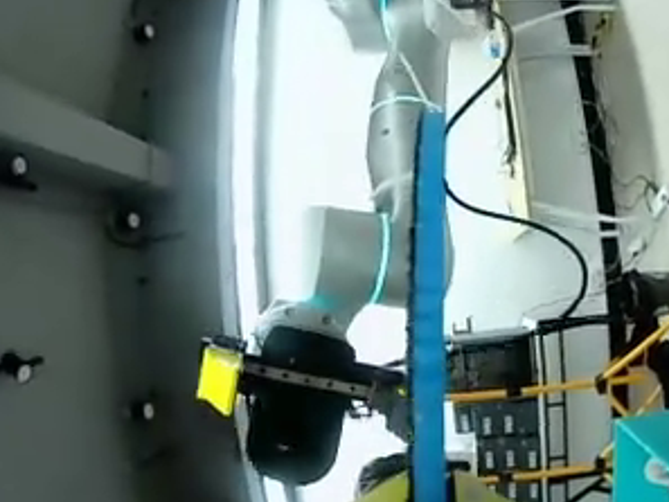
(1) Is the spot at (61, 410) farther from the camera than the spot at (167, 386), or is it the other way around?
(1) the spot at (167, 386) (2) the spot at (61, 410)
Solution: (1)
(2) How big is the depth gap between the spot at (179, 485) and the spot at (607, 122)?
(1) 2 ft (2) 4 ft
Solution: (1)
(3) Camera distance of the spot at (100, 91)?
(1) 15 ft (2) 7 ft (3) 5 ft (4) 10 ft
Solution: (4)
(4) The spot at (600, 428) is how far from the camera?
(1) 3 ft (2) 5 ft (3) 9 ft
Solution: (3)
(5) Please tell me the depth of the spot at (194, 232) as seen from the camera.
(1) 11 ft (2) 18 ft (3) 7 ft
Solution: (1)
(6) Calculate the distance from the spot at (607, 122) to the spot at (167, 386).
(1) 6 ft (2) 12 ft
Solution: (2)
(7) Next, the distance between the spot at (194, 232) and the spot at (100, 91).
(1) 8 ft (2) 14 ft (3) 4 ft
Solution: (3)
